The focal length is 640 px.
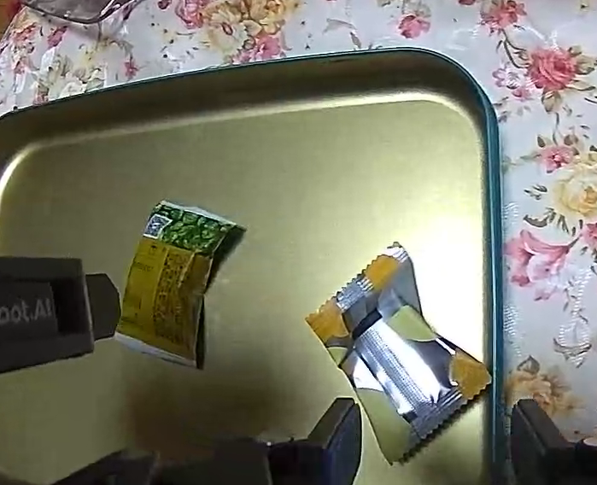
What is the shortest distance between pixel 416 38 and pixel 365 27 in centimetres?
2.5

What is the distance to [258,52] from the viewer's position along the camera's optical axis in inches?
12.47

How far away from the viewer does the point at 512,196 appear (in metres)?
0.251

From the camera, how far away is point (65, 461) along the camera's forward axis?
30.5 cm

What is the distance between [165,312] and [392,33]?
16.6cm

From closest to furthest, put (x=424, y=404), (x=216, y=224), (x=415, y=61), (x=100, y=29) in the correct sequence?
1. (x=424, y=404)
2. (x=415, y=61)
3. (x=216, y=224)
4. (x=100, y=29)

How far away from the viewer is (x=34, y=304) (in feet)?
0.343

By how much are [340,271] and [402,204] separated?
0.128ft

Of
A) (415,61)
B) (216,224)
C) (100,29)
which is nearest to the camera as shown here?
(415,61)

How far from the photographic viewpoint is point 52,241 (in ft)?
1.119

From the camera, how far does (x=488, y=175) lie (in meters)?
0.251

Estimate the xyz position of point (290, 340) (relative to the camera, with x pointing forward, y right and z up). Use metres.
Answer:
(0.273, -0.004, -0.042)

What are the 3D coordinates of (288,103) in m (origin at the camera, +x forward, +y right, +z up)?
(0.300, -0.006, 0.066)

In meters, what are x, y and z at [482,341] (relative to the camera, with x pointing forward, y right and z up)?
(0.239, 0.071, -0.039)

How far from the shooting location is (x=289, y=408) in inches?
10.46

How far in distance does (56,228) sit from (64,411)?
100 millimetres

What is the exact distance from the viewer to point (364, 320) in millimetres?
248

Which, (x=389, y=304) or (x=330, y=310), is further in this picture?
(x=330, y=310)

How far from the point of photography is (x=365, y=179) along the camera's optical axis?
0.276 metres

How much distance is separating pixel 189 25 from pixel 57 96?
0.101 meters

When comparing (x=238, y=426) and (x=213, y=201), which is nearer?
(x=238, y=426)

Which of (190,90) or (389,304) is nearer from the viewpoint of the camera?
(389,304)

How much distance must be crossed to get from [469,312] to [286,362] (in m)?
0.081
